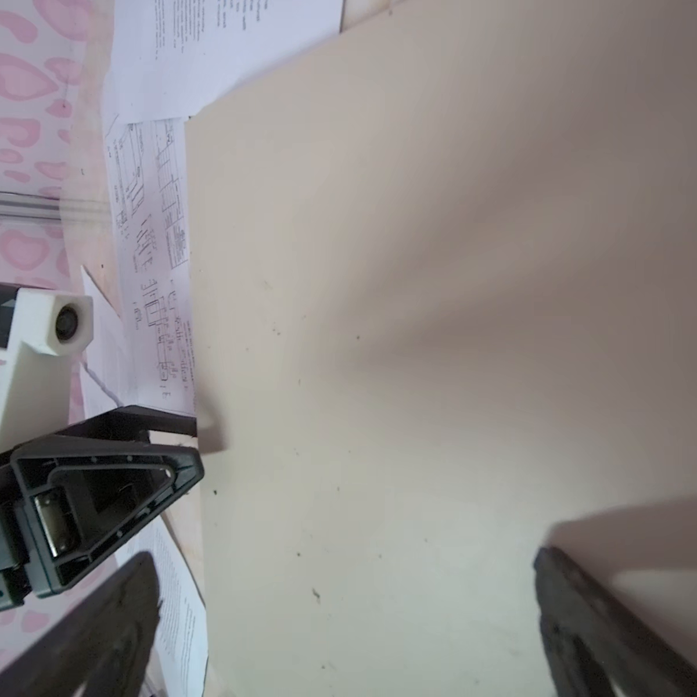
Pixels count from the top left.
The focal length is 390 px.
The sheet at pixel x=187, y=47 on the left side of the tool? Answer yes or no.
yes
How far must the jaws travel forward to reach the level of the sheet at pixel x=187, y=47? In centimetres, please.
roughly 21.5cm
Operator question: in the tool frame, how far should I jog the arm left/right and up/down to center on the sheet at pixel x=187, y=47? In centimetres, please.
left: 8.8cm and up: 13.3cm
